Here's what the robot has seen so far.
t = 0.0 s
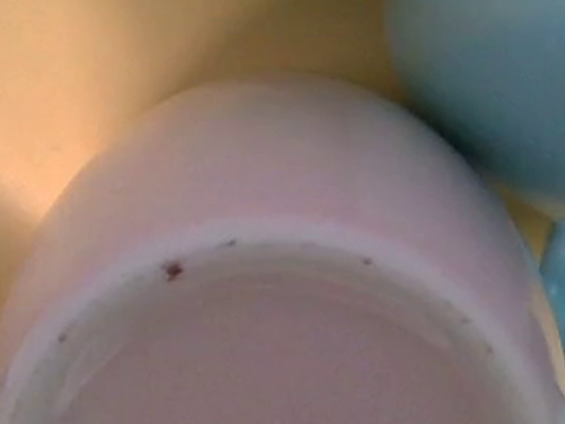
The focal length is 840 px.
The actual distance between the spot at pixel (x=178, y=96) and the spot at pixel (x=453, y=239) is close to 3.4 inches.
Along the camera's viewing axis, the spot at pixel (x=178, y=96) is 6.2 inches out.
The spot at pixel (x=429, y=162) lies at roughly 4.1 inches from the camera.
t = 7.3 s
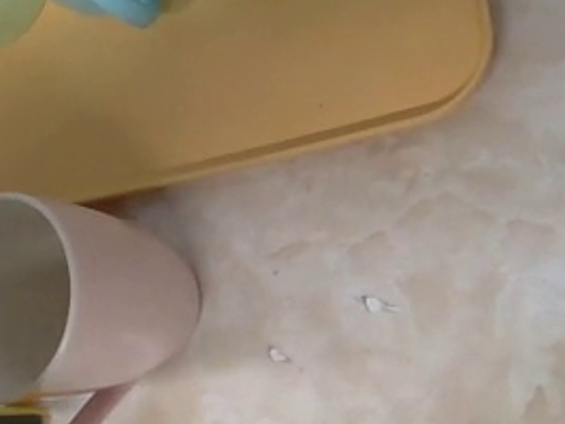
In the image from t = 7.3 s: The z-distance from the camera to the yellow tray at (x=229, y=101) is 15.9 inches.
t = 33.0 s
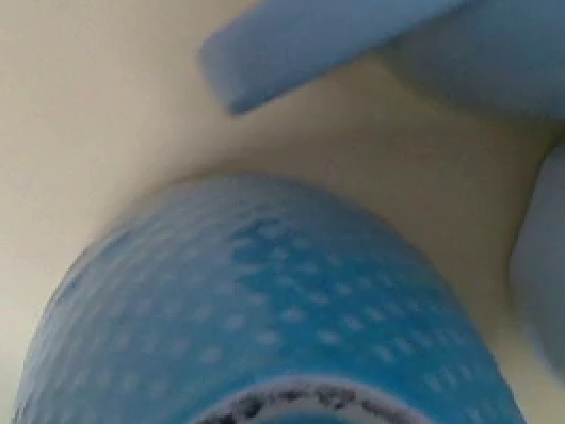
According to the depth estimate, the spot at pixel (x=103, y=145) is 6.8 inches from the camera.
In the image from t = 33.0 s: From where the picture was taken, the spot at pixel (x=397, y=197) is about 7.1 inches away.
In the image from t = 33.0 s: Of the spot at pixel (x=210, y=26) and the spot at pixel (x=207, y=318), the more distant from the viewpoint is the spot at pixel (x=210, y=26).
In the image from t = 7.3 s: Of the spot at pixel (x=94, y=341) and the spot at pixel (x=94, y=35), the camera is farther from the spot at pixel (x=94, y=35).
